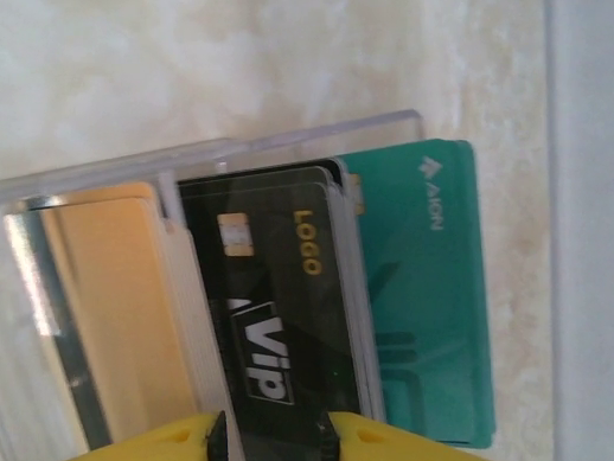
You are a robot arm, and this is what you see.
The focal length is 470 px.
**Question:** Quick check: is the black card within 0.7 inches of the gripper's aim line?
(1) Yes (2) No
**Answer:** (2) No

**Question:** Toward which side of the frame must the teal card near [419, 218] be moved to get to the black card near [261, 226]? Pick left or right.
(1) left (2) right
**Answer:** (1) left

